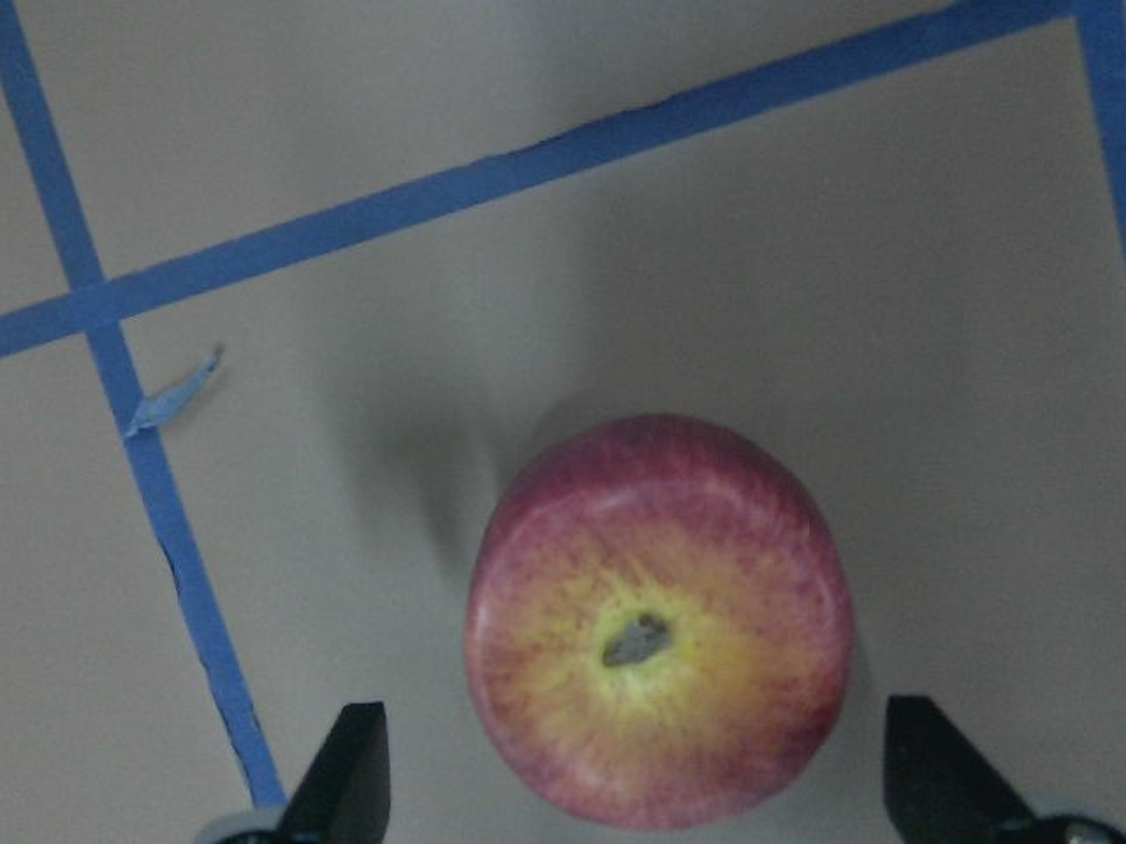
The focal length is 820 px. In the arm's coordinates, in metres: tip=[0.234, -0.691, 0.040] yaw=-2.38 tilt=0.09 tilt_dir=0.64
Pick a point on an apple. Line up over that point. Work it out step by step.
Apple: pixel (660, 618)
Where the gripper would land: (631, 717)
Error right in the image ≈ 0.007 m
Error up in the image ≈ 0.021 m
Image right, in the arm's axes = (cos(yaw), sin(yaw)) = (cos(-2.38), sin(-2.38)) = (-0.724, -0.690)
Image up, in the arm's axes = (-sin(yaw), cos(yaw)) = (0.690, -0.724)
Move = error right * image right + error up * image up = 0.007 * (-0.724, -0.690) + 0.021 * (0.690, -0.724) = (0.009, -0.020) m
New position = tip + move = (0.234, -0.691) + (0.009, -0.020) = (0.243, -0.711) m
Length of the move = sqrt(0.009^2 + (-0.020)^2) = 0.022 m
Lined up before moving (within 0.02 m)? 0.022 >= 0.02, so no
